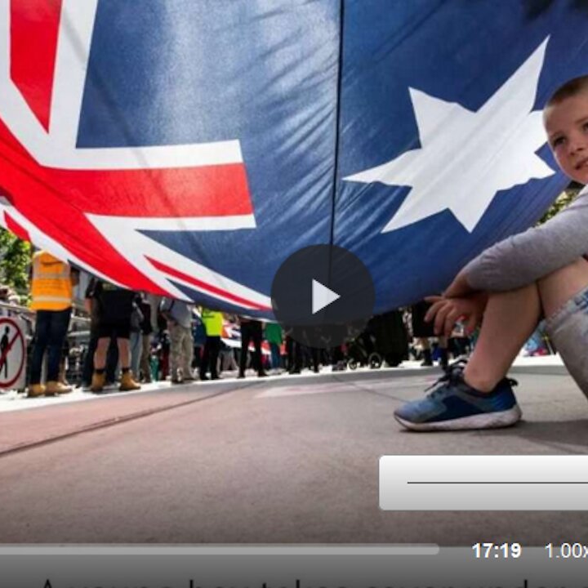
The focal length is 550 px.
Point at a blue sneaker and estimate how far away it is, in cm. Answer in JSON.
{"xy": [461, 406], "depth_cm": 88.8}
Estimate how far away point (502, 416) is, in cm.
88.5
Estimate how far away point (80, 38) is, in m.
1.20
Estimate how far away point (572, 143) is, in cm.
88.2
